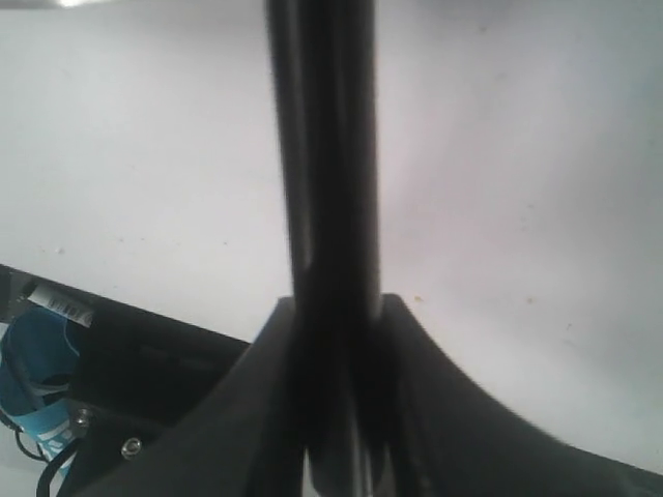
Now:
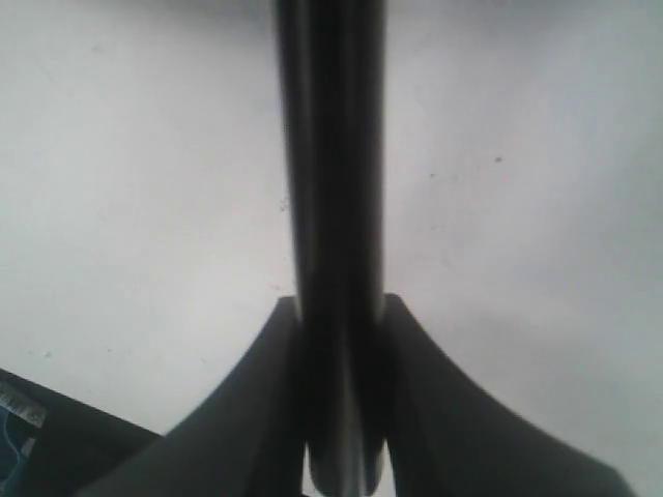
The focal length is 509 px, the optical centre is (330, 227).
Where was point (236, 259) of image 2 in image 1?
[239, 115]
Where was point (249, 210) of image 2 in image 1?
[242, 43]
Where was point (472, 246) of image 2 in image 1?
[541, 56]
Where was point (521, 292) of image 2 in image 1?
[607, 115]
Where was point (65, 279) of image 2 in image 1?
[57, 162]
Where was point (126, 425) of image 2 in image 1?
[162, 318]
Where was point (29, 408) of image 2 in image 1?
[85, 314]
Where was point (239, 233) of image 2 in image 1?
[237, 78]
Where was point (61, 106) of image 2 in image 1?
out of view
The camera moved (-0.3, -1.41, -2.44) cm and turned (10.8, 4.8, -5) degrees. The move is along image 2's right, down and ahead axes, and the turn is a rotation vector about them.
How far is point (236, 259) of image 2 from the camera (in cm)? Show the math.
Same point in image 1: (239, 115)
Lens distortion: small
With the camera's turn undone = (239, 115) rotated by (-10.8, -4.8, 5) degrees = (203, 202)
Disparity in y = 202 - 259 = -57 px
Pixels from centre = 202 - 227 = -25 px
Depth = (focal length * move down - pixels from centre * move ahead) / disparity = (509 * (-1.41) - (-25) * (-2.44)) / (-57) = (-717.69 - 61) / (-57) = -778.69 / (-57) = 13.7 cm
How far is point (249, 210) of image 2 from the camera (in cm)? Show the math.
Same point in image 1: (242, 43)
Lens distortion: small
With the camera's turn undone = (242, 43) rotated by (-10.8, -4.8, 5) degrees = (215, 135)
Disparity in y = 135 - 210 = -75 px
Pixels from centre = 135 - 227 = -92 px
Depth = (focal length * move down - pixels from centre * move ahead) / disparity = (509 * (-1.41) - (-92) * (-2.44)) / (-75) = (-717.69 - 224.48) / (-75) = -942.17 / (-75) = 12.6 cm
